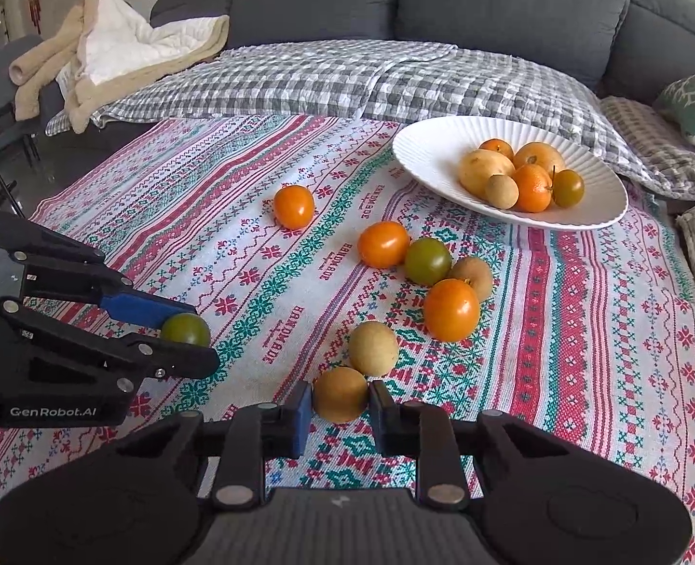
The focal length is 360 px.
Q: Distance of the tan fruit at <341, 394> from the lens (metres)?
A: 0.132
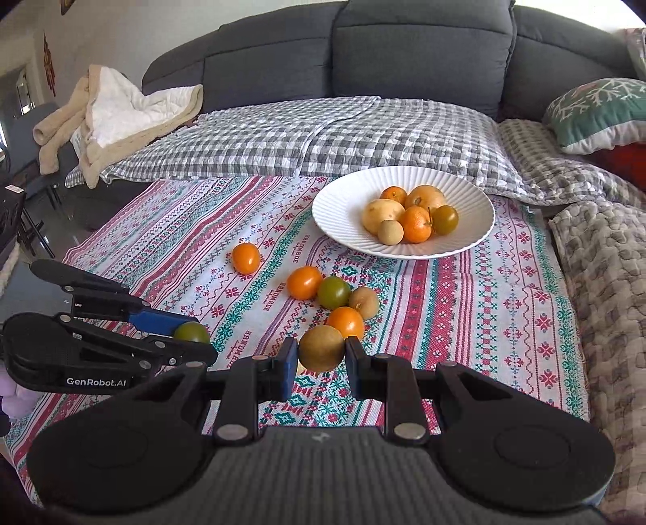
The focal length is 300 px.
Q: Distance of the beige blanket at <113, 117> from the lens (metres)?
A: 0.946
